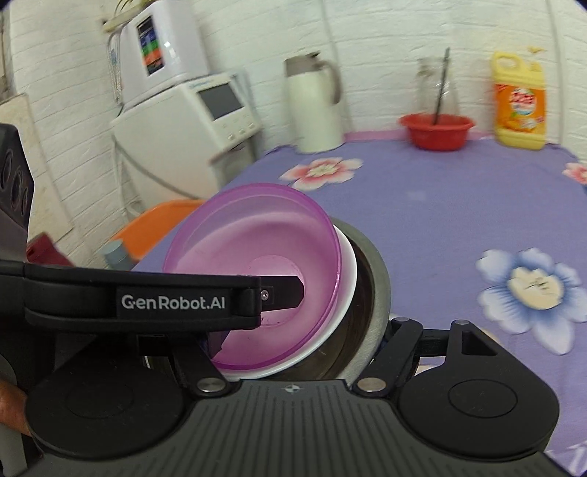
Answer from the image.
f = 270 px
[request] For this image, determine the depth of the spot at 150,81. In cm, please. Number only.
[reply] 61.1
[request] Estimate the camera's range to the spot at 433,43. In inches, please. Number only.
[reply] 19.6
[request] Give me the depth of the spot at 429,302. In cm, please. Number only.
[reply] 21.7
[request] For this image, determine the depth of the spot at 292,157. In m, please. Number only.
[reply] 0.668
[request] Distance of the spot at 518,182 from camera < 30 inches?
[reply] yep
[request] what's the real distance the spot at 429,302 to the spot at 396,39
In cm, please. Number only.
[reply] 66.8
